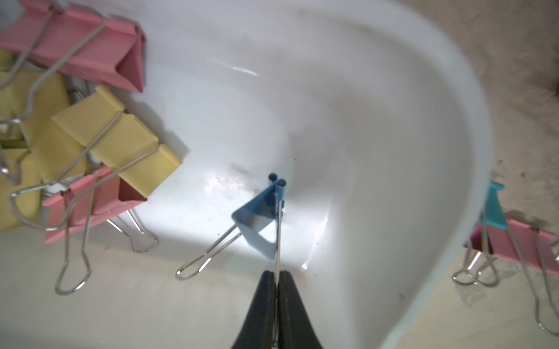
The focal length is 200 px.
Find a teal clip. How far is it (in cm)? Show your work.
Pixel: (494, 208)
Endpoints: (492, 181), (497, 227)
Apparent size = √((497 - 492)² + (227 - 181)²) = 46 px
Actual size ≈ 2.6 cm
Distance from the camera = focal length · actual size / apparent size = 200 · 2.6 / 46 = 11.3 cm
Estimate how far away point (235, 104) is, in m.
0.106
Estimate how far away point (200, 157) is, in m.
0.117
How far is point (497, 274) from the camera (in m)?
0.152
